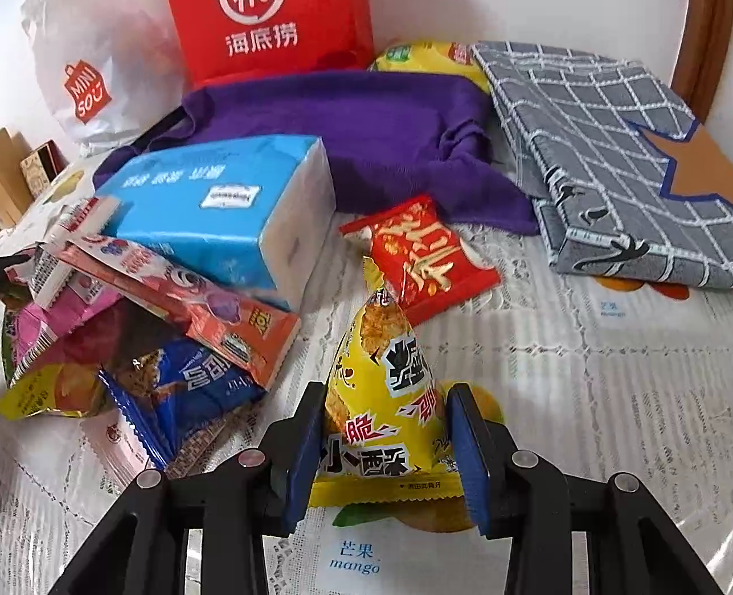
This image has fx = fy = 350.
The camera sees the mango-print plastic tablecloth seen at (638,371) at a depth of 0.132 metres.
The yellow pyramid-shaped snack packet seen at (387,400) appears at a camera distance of 0.095 metres.
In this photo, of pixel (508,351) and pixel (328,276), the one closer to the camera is pixel (508,351).
